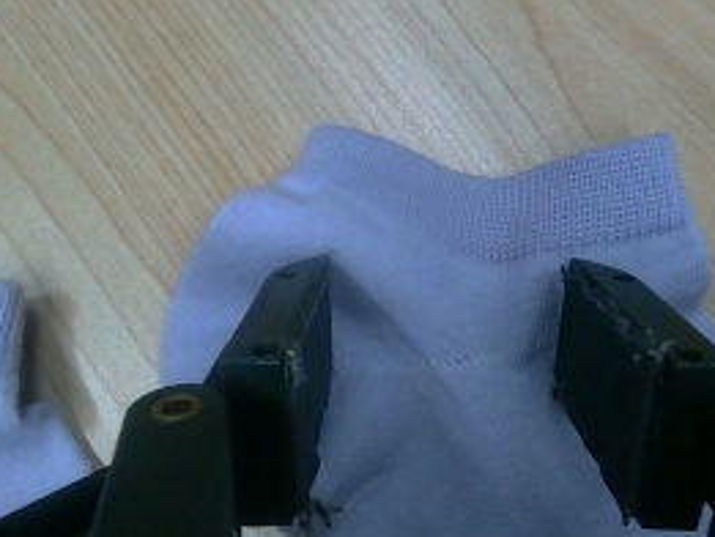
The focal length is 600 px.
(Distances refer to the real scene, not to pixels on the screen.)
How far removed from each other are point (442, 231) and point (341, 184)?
18mm

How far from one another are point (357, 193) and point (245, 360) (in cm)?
4.0

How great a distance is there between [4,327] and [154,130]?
0.047m

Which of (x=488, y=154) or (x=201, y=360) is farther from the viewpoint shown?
(x=488, y=154)

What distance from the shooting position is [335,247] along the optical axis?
0.312 feet

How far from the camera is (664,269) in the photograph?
9.4cm

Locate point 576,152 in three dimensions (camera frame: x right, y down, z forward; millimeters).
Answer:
(45, -24, 120)

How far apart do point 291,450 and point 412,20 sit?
98 millimetres

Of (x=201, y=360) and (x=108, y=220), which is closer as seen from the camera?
(x=201, y=360)

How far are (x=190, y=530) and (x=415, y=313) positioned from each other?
1.98 inches

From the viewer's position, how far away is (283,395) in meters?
0.067

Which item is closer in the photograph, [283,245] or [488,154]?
[283,245]

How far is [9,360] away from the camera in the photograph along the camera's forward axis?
0.340ft

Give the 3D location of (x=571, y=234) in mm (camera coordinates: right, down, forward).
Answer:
(35, -6, 96)

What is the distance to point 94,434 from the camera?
11.0cm

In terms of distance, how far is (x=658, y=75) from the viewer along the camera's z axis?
0.123 meters

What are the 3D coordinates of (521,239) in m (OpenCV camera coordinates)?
(0.027, -0.005, 0.096)

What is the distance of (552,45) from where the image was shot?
0.413 ft

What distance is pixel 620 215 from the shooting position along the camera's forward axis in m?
0.095

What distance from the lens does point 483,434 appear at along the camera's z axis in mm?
89

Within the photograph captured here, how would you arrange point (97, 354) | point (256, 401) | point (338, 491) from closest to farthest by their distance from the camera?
point (256, 401), point (338, 491), point (97, 354)

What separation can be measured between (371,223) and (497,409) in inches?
1.38

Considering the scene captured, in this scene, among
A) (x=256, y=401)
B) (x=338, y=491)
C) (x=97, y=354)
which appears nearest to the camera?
(x=256, y=401)
